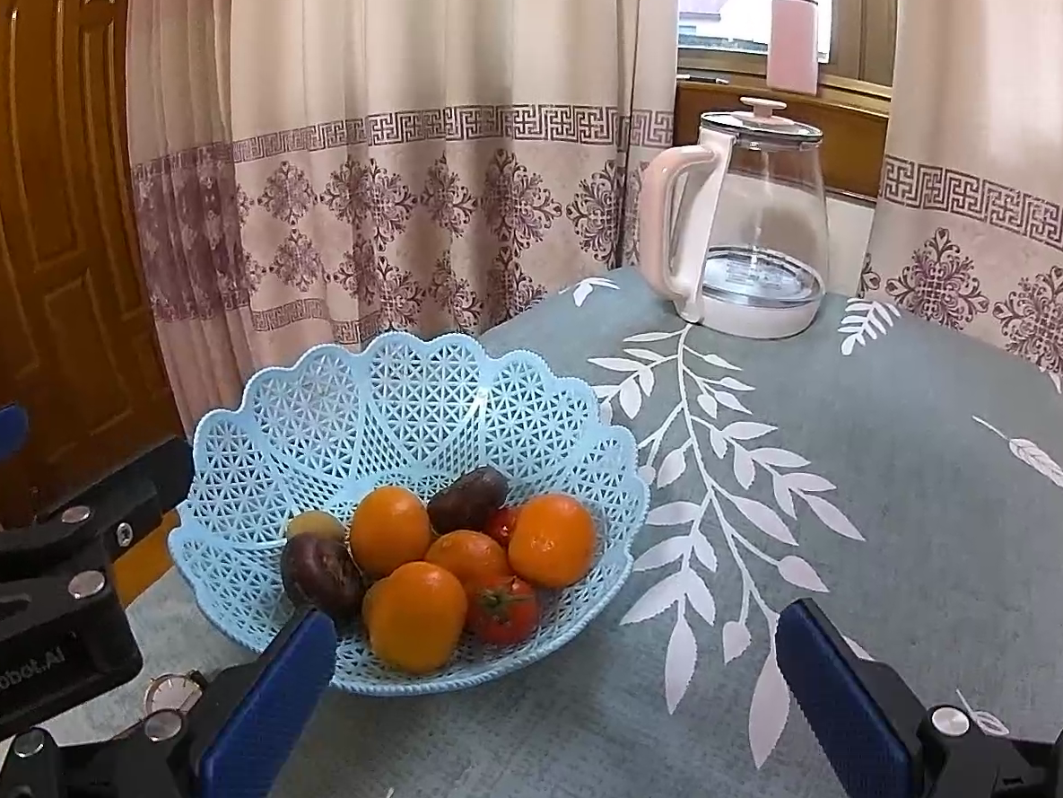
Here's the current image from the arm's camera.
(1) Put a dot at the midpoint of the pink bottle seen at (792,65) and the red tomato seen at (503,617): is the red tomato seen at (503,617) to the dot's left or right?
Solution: left
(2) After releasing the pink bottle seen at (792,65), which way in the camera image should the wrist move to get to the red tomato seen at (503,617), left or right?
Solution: left
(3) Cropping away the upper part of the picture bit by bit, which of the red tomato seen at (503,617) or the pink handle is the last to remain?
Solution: the red tomato
